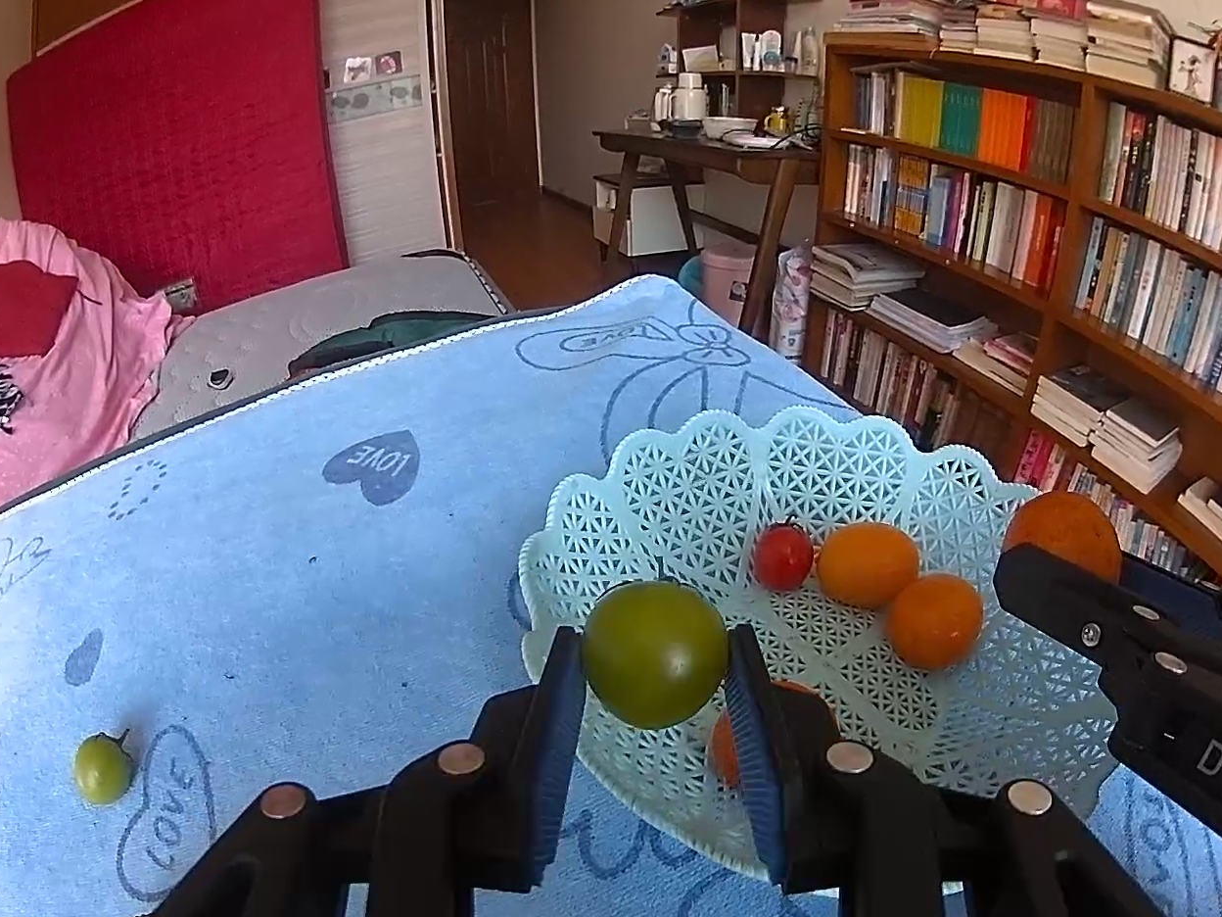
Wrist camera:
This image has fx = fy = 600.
> Taking the orange at pixel (934, 619) as reference, does the green tomato at pixel (657, 654) lie to the right or left of it in the picture? Format: JSON
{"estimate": "left"}
> Across the image, toward the green tomato at pixel (657, 654), which way does the blue towel at pixel (281, 588) need to go? Left or right? Format: JSON
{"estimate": "right"}
> Is the green tomato at pixel (657, 654) more than 1 cm wide? Format: JSON
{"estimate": true}
> Depth check: is the blue towel at pixel (281, 588) closer to or farther from the camera than the green tomato at pixel (657, 654) is? Answer closer or farther. Format: JSON
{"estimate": "farther"}
> I need the red tomato at pixel (782, 553) at the blue towel at pixel (281, 588). Do I move it left or right in the picture? Format: JSON
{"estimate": "left"}
